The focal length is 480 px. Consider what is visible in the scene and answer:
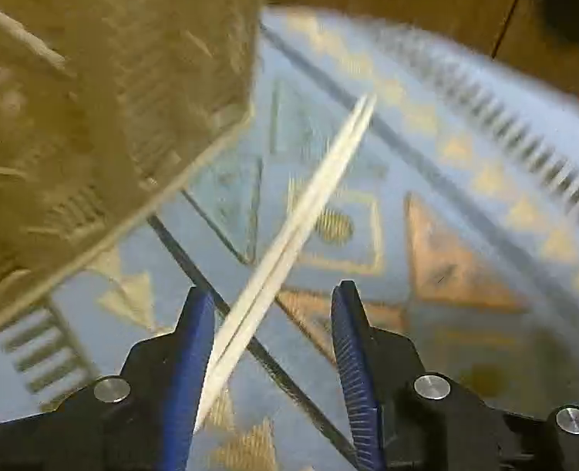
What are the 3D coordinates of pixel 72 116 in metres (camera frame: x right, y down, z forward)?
(-0.069, -0.036, 0.136)

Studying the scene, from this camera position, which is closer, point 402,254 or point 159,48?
point 159,48

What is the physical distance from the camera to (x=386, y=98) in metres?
0.272

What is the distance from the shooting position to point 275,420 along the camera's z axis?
0.578 ft

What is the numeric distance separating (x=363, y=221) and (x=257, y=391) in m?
0.095

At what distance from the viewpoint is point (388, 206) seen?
23.4 cm

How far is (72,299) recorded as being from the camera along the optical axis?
188 millimetres

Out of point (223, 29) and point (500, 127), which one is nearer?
point (223, 29)

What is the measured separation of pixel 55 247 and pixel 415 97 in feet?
0.720

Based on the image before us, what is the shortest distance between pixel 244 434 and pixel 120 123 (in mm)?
125

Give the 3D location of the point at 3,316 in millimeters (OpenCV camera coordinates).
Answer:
(-121, 38, 174)

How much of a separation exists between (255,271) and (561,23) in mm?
154

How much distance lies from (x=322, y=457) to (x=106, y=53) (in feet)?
0.534

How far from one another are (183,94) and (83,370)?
0.389 feet

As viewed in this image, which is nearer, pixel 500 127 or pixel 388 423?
pixel 388 423

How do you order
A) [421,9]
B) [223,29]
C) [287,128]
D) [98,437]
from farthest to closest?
1. [421,9]
2. [287,128]
3. [223,29]
4. [98,437]

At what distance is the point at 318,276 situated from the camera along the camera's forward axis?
0.210 m

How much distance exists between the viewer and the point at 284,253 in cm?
21.3

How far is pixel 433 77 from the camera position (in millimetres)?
289

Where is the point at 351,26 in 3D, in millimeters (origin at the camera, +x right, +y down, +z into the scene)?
(44, -144, 304)

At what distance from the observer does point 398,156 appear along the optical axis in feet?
0.824

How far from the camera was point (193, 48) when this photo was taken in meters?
0.162

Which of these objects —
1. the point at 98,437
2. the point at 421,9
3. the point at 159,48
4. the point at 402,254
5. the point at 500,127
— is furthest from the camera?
the point at 421,9
